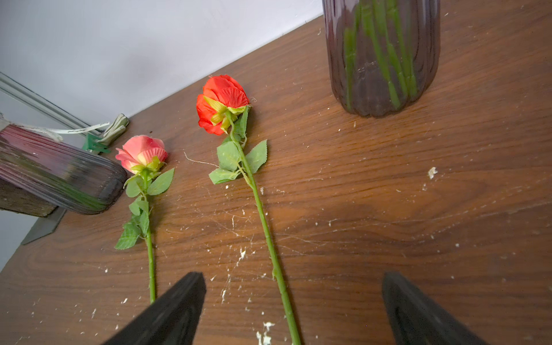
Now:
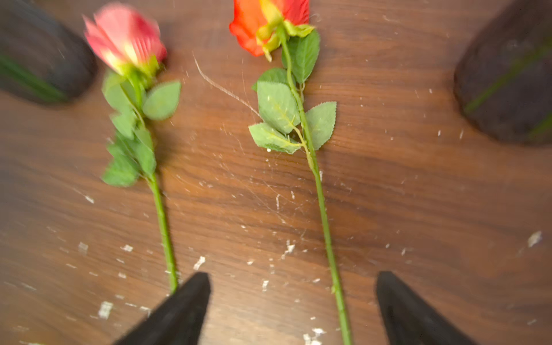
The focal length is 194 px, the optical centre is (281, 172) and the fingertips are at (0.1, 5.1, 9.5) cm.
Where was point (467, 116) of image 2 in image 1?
[351, 111]
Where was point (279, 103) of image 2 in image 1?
[229, 154]
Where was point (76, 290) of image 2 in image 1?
out of view
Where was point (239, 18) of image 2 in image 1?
[202, 117]
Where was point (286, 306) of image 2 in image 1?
[240, 308]
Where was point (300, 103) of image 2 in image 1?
[240, 147]
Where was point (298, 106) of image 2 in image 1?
[238, 149]
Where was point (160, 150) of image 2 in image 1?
[157, 216]
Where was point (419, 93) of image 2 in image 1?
[321, 112]
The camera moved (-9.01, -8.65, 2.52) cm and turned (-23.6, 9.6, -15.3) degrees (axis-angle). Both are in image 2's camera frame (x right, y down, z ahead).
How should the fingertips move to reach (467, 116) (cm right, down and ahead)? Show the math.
Same point in image 1: (351, 111)
Lens distortion: small
Corrected for the turn = (351, 111) rotated by (23.6, -9.6, 15.3) degrees = (355, 34)
Parallax in x = 355 - 467 = -112 px
Pixels from centre = 355 - 281 = 74 px
Depth = (focal length * move right - pixels from centre * move ahead) / parallax = (194 * (-9.01) - 74 * 2.52) / (-112) = (-1747.94 - 186.48) / (-112) = -1934.42 / (-112) = 17.3 cm
Right of the camera: about 16.6 cm
Down from the camera: about -4.7 cm
From the fingertips = (right, down, depth) - fingertips = (16.6, -4.7, 17.3) - (0.1, 5.1, 9.5) = (16.5, -9.8, 7.8) cm
If I closed now, would that point be between the fingertips? no
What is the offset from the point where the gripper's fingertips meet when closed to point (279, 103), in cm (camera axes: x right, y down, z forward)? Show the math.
Same point in image 1: (229, 154)
Lens distortion: small
Corrected for the turn = (229, 154) rotated by (23.6, -9.6, 15.3) degrees = (201, 39)
Parallax in x = 201 - 279 = -78 px
Pixels from centre = 201 - 281 = -80 px
Depth = (focal length * move right - pixels from centre * move ahead) / parallax = (194 * (-9.01) - (-80) * 2.52) / (-78) = (-1747.94 - (-201.6)) / (-78) = -1546.34 / (-78) = 19.8 cm
Right of the camera: about -0.3 cm
Down from the camera: about -6.6 cm
From the fingertips = (right, down, depth) - fingertips = (-0.3, -6.6, 19.8) - (0.1, 5.1, 9.5) = (-0.4, -11.7, 10.3) cm
If I closed now, would that point be between the fingertips? no
